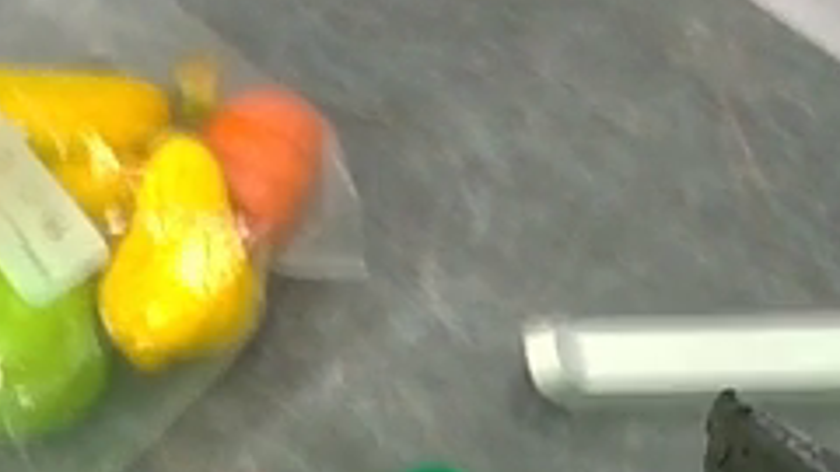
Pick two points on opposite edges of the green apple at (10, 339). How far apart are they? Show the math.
Real size: about 5.9 cm
Opposite edges: (10, 281), (10, 435)
Size in pixels = 435 - 281 = 154 px
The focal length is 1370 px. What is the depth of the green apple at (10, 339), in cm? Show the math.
Depth = focal length * real size / size in pixels = 1370 * 5.9 / 154 = 52.5 cm
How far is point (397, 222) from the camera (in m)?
0.65
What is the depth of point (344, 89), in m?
0.69
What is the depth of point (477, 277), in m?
0.63
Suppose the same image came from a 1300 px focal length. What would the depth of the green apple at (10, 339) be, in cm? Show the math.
Depth = focal length * real size / size in pixels = 1300 * 5.9 / 154 = 49.8 cm
